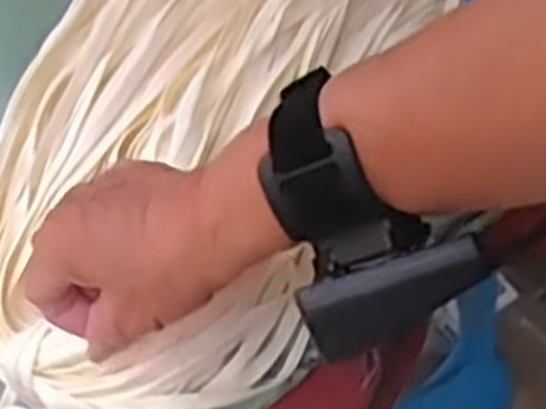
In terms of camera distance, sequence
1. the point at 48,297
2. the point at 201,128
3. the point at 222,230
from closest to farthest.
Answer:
the point at 222,230 < the point at 48,297 < the point at 201,128

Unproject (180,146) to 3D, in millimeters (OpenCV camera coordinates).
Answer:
(-45, -28, 519)

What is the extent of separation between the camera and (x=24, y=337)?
19.72 inches

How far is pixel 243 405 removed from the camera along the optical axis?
519 mm

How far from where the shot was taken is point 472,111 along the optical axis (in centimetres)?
35.0

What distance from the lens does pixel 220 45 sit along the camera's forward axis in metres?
0.568

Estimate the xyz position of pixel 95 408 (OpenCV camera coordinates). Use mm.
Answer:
(-82, 94, 492)

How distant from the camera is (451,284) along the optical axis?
0.398 meters

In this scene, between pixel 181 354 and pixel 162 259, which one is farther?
pixel 181 354

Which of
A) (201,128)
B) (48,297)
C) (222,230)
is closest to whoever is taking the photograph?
(222,230)

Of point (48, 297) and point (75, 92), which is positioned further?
point (75, 92)

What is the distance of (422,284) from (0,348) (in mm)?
214

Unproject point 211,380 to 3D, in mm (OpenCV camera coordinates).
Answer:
(-29, 82, 503)

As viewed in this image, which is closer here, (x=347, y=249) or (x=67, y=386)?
(x=347, y=249)

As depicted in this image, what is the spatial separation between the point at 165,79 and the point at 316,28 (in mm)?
84

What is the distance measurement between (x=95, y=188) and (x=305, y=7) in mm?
189

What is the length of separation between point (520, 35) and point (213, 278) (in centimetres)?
14.4

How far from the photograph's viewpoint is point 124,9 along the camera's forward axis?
58.5 centimetres

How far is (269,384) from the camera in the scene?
52.1 centimetres

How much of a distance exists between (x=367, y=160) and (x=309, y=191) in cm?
2.7

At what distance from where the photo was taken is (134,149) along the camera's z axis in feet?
1.728

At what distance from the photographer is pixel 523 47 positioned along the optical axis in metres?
0.338

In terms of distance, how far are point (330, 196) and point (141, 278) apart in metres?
0.081
